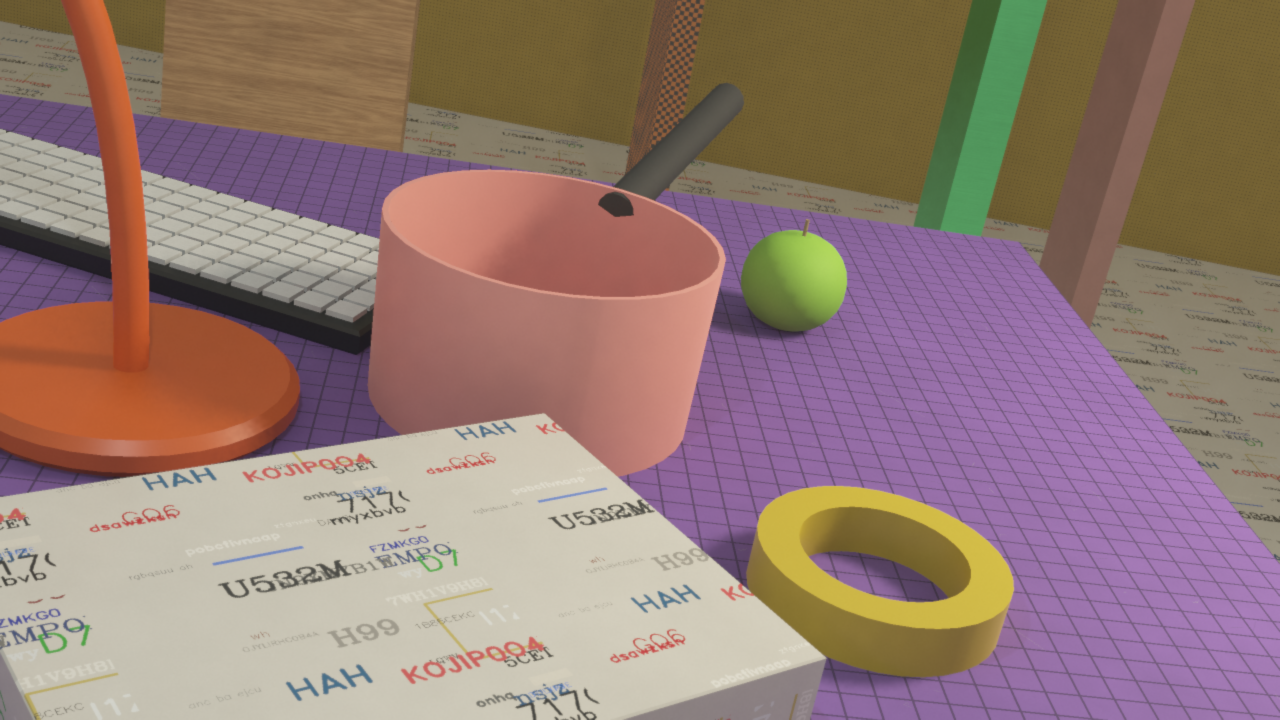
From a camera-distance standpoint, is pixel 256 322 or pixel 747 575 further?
pixel 256 322

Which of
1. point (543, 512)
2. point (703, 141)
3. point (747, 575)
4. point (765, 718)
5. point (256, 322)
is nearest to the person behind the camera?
point (765, 718)

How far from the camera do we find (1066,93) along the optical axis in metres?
3.711

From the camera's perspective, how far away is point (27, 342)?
28.52 inches

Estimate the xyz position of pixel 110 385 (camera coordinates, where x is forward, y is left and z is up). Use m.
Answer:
(0.701, 0.240, -0.012)

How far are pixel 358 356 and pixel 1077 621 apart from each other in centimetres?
38.3

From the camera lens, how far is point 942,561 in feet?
2.290

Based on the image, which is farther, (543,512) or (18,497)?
(543,512)

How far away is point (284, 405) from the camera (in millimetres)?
717

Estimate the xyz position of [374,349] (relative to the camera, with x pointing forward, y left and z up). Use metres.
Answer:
(0.759, 0.130, 0.005)

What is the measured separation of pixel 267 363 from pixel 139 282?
7.7cm

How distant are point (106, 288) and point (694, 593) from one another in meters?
0.423

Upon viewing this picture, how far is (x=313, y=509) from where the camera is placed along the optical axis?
1.899ft

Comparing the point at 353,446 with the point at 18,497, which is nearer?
the point at 18,497

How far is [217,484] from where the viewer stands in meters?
0.583

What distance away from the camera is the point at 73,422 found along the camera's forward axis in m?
0.665

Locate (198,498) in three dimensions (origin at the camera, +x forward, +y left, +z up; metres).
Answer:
(0.572, 0.163, -0.051)

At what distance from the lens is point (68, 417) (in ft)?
2.193

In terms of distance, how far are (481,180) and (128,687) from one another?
16.17 inches

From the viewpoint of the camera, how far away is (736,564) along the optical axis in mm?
689

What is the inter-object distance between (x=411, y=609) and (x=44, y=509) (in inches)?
5.40

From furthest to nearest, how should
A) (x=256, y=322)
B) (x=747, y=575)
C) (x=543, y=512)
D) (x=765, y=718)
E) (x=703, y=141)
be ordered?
(x=703, y=141)
(x=256, y=322)
(x=747, y=575)
(x=543, y=512)
(x=765, y=718)

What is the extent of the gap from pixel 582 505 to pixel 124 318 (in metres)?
0.241
